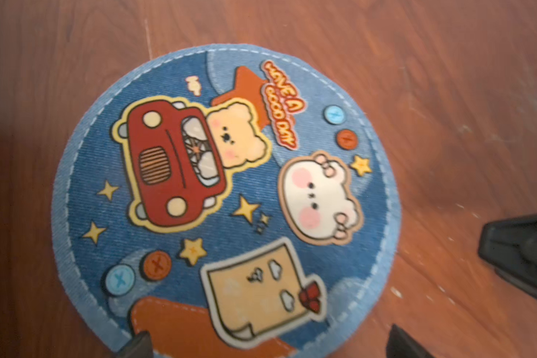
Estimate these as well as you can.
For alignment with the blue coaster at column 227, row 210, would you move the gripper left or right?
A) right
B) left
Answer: B) left
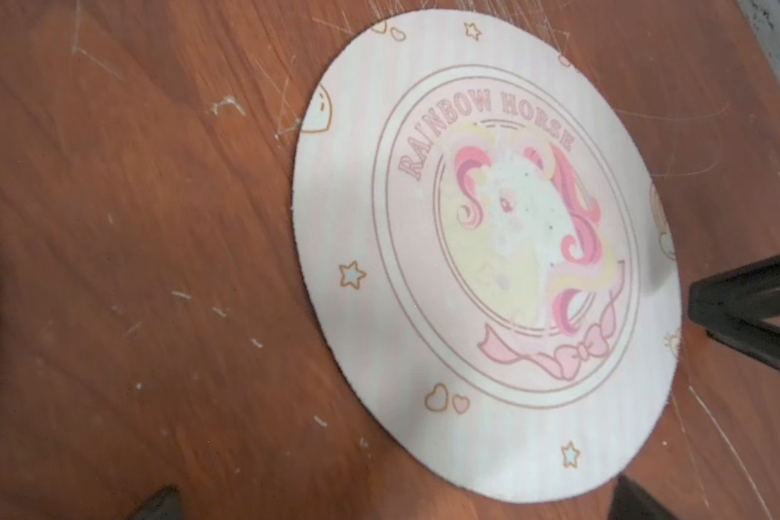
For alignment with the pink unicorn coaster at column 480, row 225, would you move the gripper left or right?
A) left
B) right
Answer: B) right
